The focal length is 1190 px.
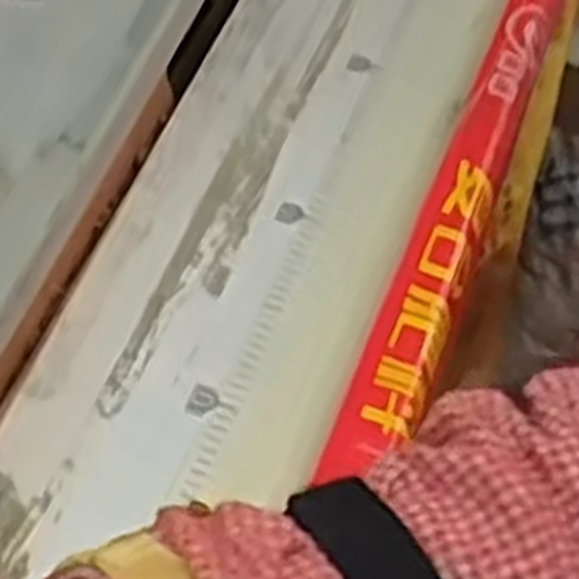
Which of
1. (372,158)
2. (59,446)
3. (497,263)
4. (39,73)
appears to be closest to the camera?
(59,446)

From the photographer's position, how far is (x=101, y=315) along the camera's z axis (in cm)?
47.1

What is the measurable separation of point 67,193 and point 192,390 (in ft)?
0.28

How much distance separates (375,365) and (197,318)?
0.08 metres

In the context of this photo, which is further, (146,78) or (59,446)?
(146,78)

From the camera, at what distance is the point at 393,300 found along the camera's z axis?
0.46m

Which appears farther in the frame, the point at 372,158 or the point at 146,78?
the point at 372,158

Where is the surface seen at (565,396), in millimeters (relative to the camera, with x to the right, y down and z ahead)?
(74, 29, 317)

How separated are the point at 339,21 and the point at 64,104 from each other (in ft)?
0.58

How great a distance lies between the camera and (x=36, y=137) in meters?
0.45

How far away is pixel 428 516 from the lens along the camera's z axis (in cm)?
29.1

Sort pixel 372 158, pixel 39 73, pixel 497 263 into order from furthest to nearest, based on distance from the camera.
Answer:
pixel 497 263, pixel 372 158, pixel 39 73

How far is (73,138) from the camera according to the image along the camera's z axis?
0.45 m

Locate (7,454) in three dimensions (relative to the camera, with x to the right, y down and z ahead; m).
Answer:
(-0.101, 0.059, 0.423)

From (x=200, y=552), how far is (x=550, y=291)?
2.621 feet

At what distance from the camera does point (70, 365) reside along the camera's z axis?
45.4cm

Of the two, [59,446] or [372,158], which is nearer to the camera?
[59,446]

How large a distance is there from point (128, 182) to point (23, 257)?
0.11 m

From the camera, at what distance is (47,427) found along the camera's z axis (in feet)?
1.42

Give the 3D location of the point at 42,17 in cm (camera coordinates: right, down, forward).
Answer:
(-10.0, -11.0, 49.6)

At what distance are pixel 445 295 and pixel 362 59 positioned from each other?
14.6cm

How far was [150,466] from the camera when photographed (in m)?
0.42

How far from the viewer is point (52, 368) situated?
454 millimetres
